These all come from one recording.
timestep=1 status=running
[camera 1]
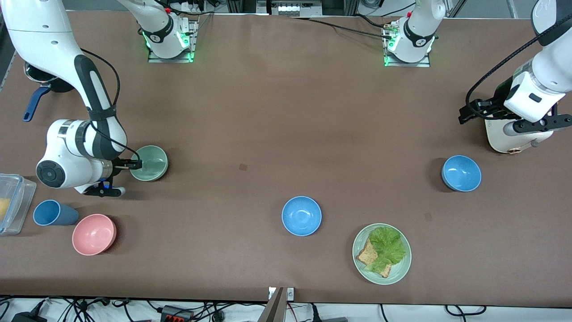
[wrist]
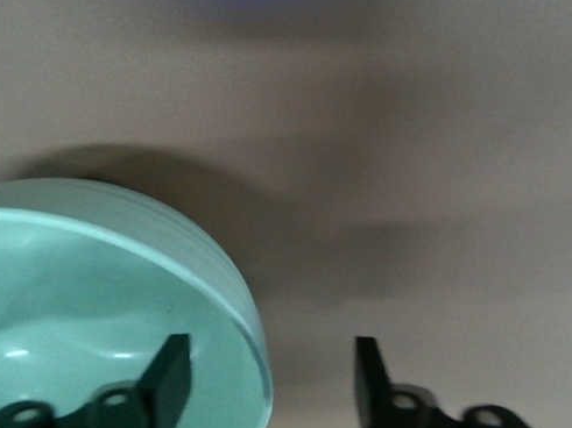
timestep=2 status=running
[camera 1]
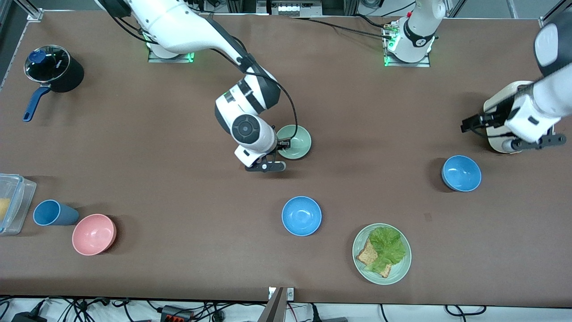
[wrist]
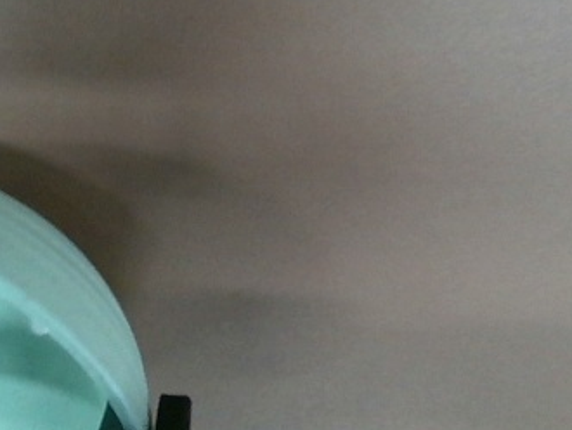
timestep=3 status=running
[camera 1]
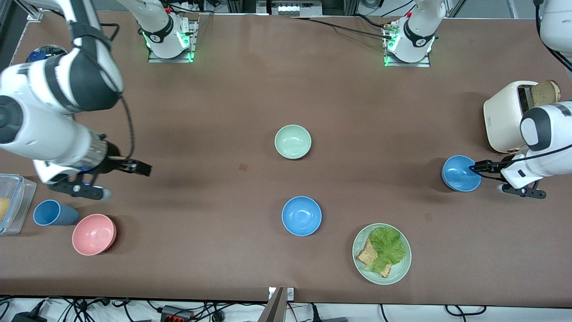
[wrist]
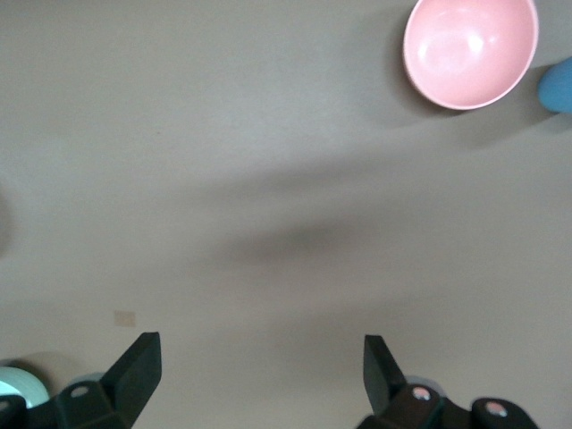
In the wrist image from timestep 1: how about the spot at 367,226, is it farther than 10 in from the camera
no

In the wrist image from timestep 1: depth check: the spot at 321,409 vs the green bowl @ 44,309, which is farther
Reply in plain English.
My answer is the spot at 321,409.

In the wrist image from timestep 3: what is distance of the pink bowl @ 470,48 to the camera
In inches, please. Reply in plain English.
The camera is 15.3 in from the pink bowl @ 470,48.

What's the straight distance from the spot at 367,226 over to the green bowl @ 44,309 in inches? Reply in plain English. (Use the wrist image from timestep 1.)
Looks like 5.2 in.

